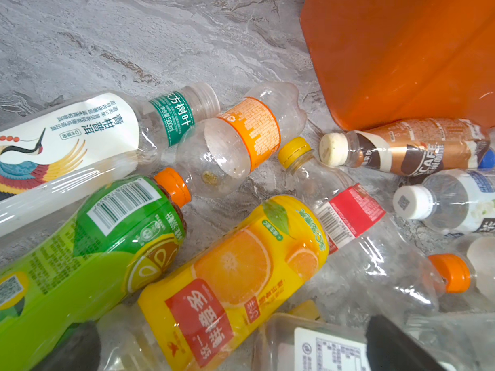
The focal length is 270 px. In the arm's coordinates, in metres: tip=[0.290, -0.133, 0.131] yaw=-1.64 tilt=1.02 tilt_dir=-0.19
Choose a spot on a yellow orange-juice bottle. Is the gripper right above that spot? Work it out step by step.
Yellow orange-juice bottle: at (169, 338)
Where the gripper would land: (207, 343)
Gap right in the picture ≈ -0.019 m
Gap up in the picture ≈ 0.002 m
Picture right, in the arm's axes = (cos(yaw), sin(yaw)) = (cos(-1.64), sin(-1.64)) = (-0.069, -0.998)
Picture up, in the arm's axes = (-sin(yaw), cos(yaw)) = (0.998, -0.069)
Move = gap right × picture right + gap up × picture up = -0.019 × (-0.069, -0.998) + 0.002 × (0.998, -0.069) = (0.003, 0.019) m
Goal = tip + move = (0.290, -0.133) + (0.003, 0.019) = (0.293, -0.114) m
Length of the move = √(0.003² + 0.019²) = 0.019 m
Lined up (within 0.02 m)? 0.019 < 0.02, so yes
